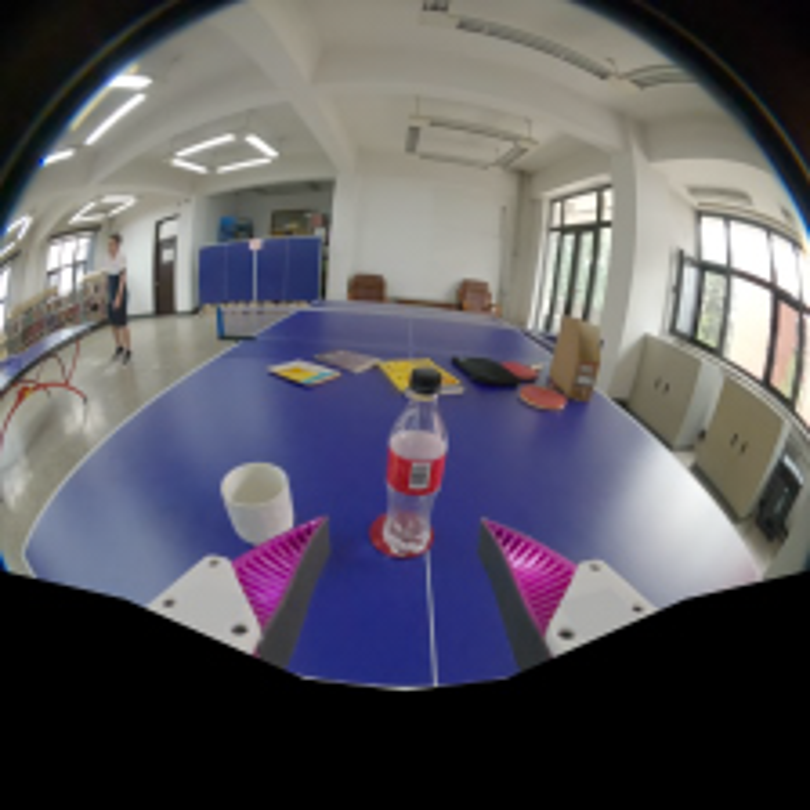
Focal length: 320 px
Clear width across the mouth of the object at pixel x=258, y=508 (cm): 8.1
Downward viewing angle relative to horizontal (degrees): 25
